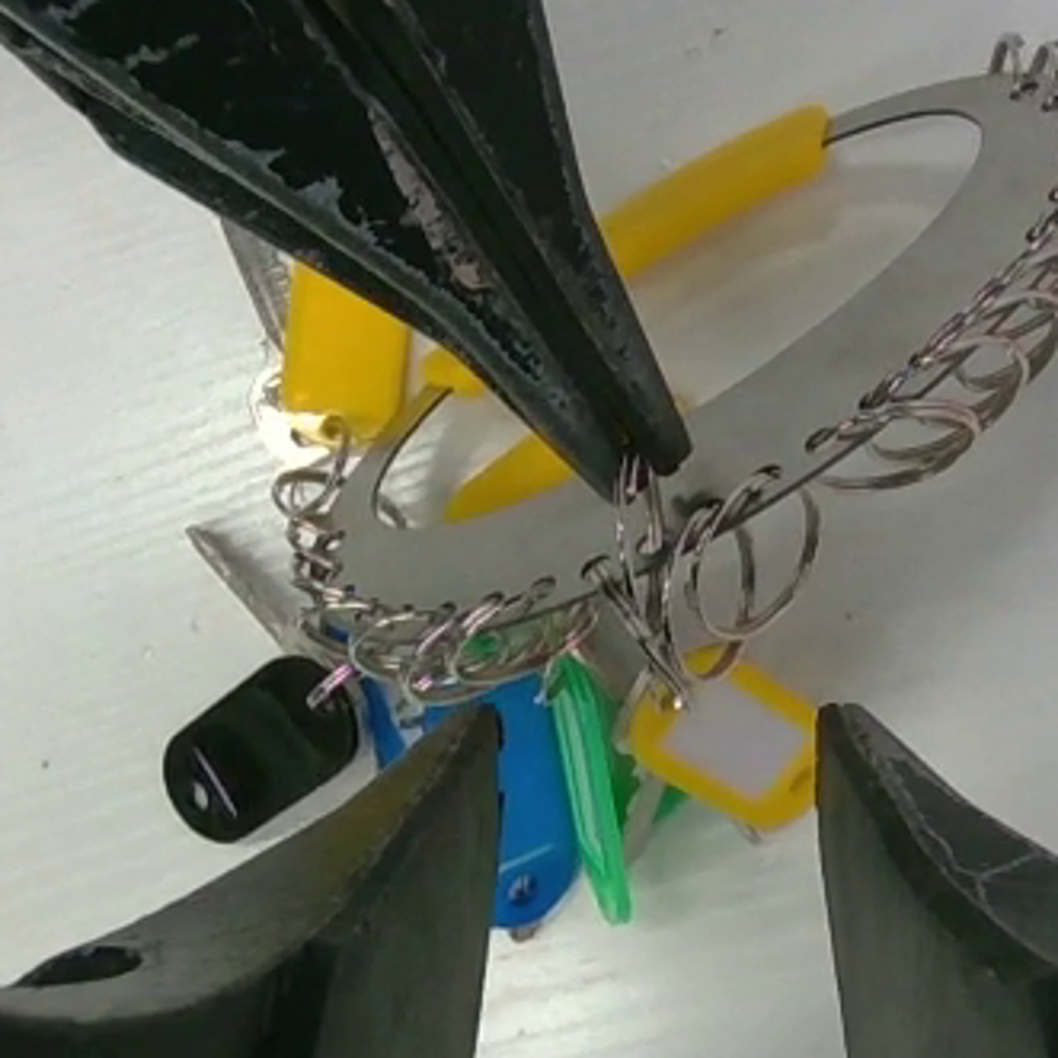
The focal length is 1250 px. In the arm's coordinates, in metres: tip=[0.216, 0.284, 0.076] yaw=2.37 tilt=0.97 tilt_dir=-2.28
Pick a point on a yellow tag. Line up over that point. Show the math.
Yellow tag: at (733, 749)
Going straight down, the gripper lands at: (682, 717)
Offset right in the picture: about 0.008 m
Offset up in the picture: about -0.005 m
Picture right, in the arm's axes = (cos(yaw), sin(yaw)) = (cos(2.37), sin(2.37)) = (-0.717, 0.697)
Picture up, in the arm's axes = (-sin(yaw), cos(yaw)) = (-0.697, -0.717)
Move = offset right * picture right + offset up * picture up = 0.008 * (-0.717, 0.697) + (-0.005) * (-0.697, -0.717) = (-0.002, 0.009) m
Target = tip + move = (0.216, 0.284) + (-0.002, 0.009) = (0.214, 0.293) m
Length of the move = sqrt((-0.002)^2 + 0.009^2) = 0.009 m
Lined up before moving (within 0.02 m)? 0.009 < 0.02, so yes
